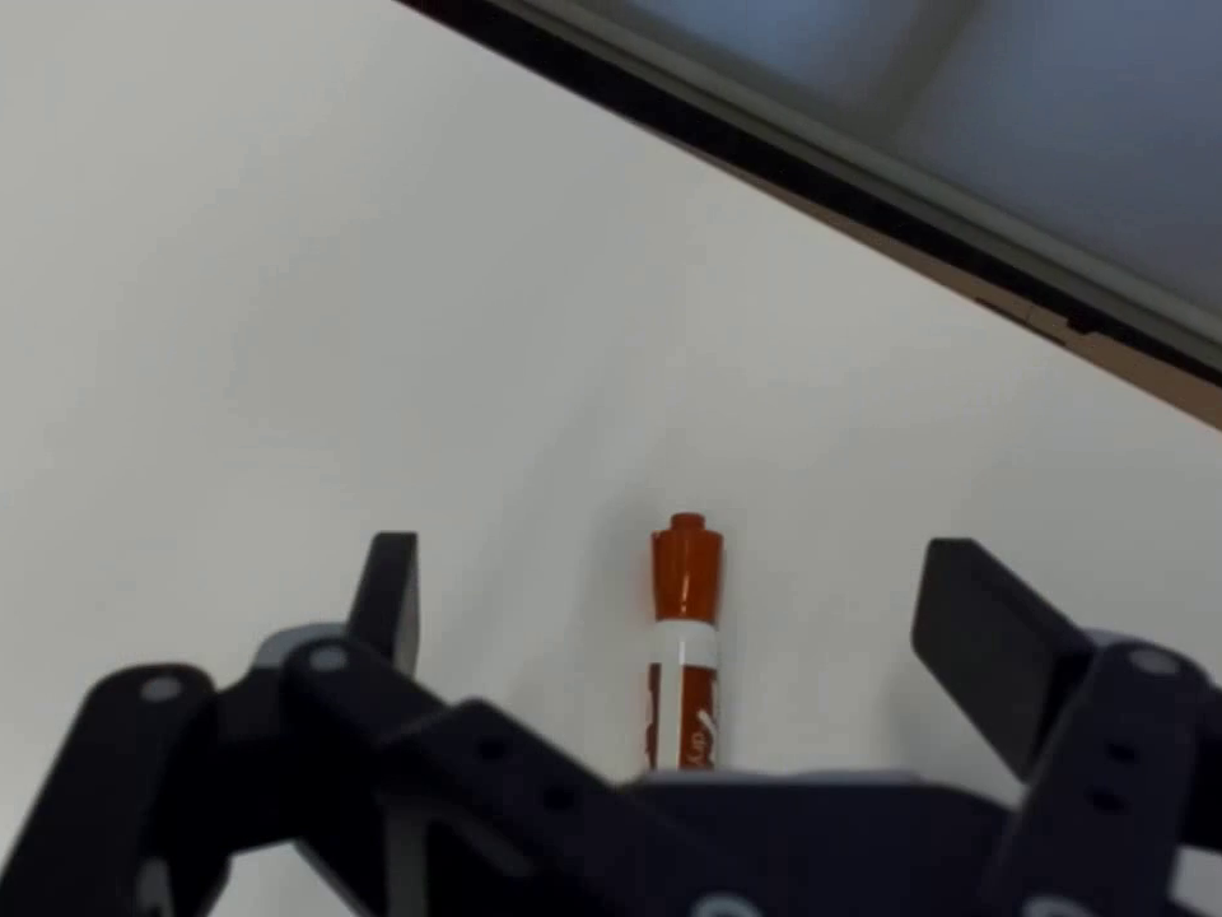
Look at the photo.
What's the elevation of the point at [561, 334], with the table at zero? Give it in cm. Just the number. 0.0
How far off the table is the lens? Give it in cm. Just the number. 25.1
